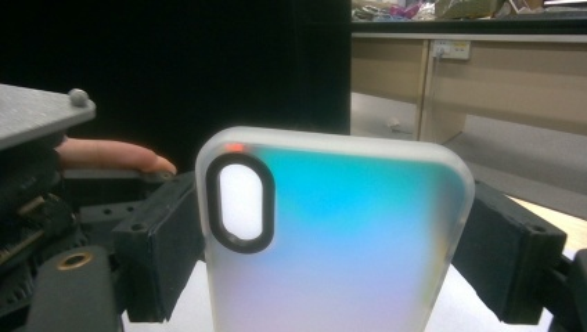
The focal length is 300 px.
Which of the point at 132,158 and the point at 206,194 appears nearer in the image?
the point at 206,194

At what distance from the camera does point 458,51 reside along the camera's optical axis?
139.9 cm

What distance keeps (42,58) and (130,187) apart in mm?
973

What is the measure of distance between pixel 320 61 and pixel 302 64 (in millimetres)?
94

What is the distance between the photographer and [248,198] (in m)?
0.08

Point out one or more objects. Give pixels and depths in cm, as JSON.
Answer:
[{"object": "frosted translucent phone case", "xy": [331, 242], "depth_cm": 8.1}]

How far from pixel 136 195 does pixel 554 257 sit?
0.580 ft

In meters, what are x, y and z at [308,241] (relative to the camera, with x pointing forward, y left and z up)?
(0.081, -0.004, -0.020)

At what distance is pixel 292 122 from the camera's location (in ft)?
5.27

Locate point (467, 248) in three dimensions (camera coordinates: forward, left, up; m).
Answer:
(0.087, -0.051, -0.024)

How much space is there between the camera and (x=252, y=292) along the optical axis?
90mm

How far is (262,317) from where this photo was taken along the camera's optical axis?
0.308 ft

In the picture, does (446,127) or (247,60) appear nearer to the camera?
(247,60)

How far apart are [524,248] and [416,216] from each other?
0.03 metres

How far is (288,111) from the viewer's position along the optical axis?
1567mm

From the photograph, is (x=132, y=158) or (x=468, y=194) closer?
(x=468, y=194)

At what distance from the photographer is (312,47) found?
1.42 m

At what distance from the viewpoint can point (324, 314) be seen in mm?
91
